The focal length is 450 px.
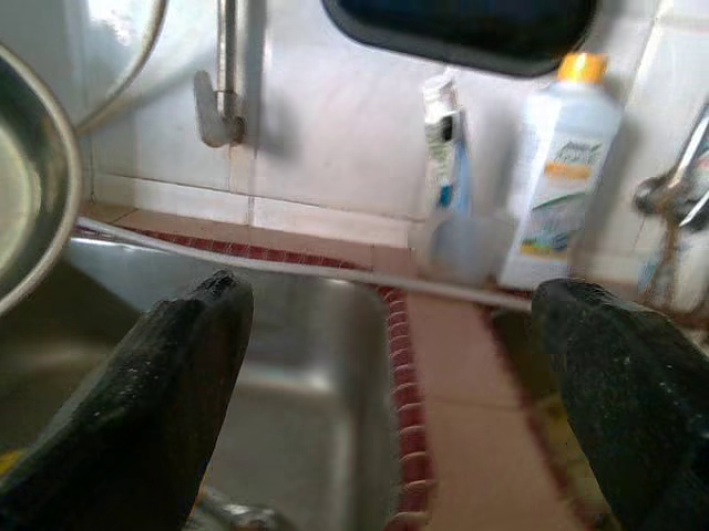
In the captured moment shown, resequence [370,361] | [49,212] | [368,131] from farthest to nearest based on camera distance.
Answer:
[368,131] → [370,361] → [49,212]

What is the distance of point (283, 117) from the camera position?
1.597ft

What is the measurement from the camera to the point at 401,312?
382mm

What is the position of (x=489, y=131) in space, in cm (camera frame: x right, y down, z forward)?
(14.5, -13.7, 48.4)

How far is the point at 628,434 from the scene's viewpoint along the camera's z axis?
0.225ft

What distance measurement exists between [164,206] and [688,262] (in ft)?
1.892

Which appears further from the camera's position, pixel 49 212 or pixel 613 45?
pixel 613 45

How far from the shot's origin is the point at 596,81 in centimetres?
41.2

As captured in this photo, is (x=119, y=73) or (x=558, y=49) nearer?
(x=558, y=49)

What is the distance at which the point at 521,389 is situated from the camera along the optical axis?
303 millimetres

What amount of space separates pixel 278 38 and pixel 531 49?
0.823 feet

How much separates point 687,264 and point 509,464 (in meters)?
0.357

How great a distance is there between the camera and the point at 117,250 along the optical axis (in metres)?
0.449

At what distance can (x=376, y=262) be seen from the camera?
473mm

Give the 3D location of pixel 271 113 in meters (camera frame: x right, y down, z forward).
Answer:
(-0.090, -0.157, 0.485)

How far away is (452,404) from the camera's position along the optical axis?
0.919 ft

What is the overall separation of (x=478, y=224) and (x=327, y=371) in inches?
8.38

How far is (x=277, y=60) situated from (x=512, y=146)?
264 mm

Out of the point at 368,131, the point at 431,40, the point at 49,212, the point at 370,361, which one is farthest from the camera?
the point at 368,131

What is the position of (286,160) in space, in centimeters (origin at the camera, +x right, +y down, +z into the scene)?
(-7.7, -10.9, 50.3)

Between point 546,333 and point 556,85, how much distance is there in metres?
0.409

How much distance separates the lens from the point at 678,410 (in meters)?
0.060

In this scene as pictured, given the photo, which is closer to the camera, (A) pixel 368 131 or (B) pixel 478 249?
(B) pixel 478 249
